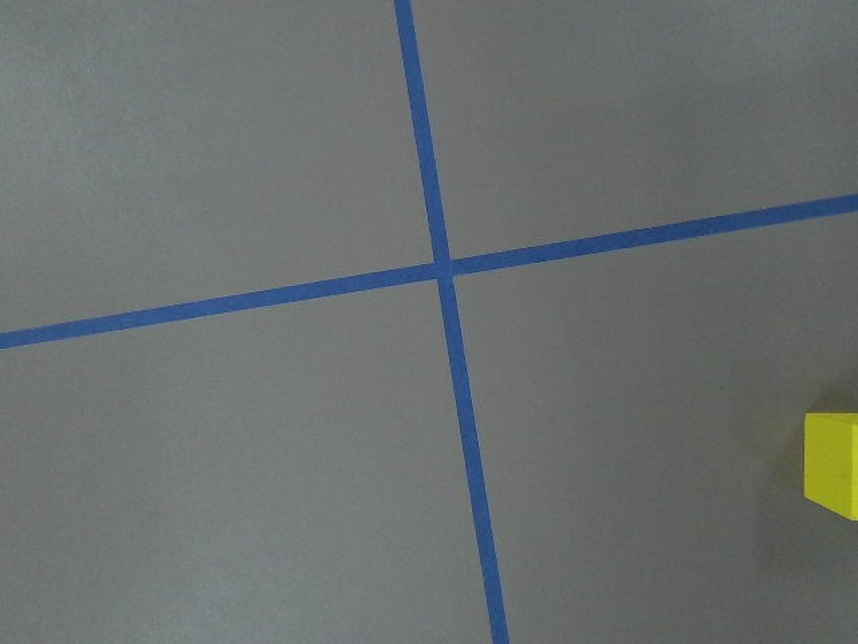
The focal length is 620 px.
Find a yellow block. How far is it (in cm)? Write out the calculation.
Location: (829, 432)
Edges: (831, 413), (831, 510)
Size in the image = 510 - 413 = 97 px
Physical size ≈ 5.2 cm
Distance = focal length * physical size / size in the image = 620 * 5.2 / 97 = 33.2 cm
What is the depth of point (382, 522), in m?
0.386
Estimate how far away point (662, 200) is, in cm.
37.0
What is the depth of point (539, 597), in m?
0.379
